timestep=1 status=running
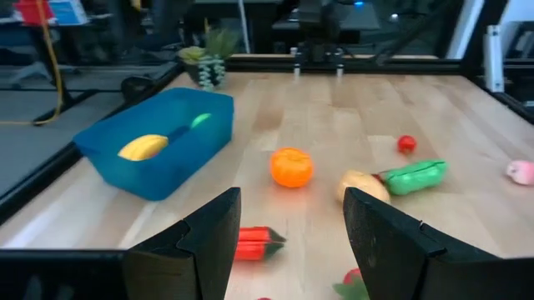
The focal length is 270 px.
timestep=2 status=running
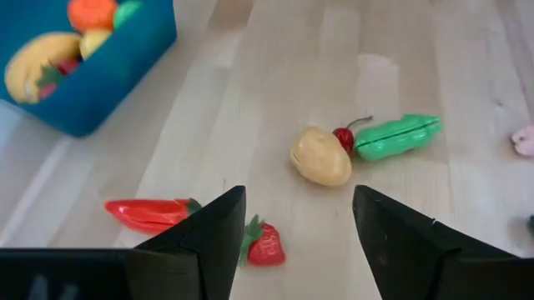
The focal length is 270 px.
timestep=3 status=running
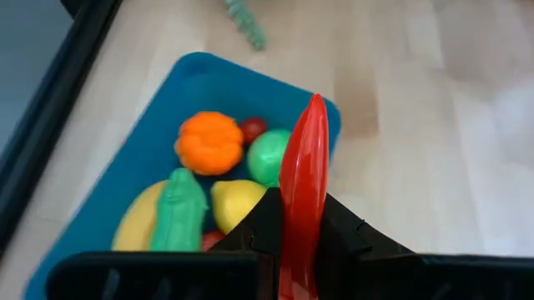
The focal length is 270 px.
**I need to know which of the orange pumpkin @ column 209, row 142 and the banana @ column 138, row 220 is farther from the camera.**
The orange pumpkin

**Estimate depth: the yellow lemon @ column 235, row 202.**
17.9 centimetres

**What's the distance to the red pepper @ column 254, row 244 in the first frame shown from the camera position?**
23.7 centimetres

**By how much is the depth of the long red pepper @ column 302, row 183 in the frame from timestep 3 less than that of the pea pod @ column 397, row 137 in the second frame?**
15.7 centimetres

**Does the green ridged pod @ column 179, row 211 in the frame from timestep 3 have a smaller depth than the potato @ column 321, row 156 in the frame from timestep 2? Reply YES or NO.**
YES

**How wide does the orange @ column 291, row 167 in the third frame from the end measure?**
5.1 centimetres

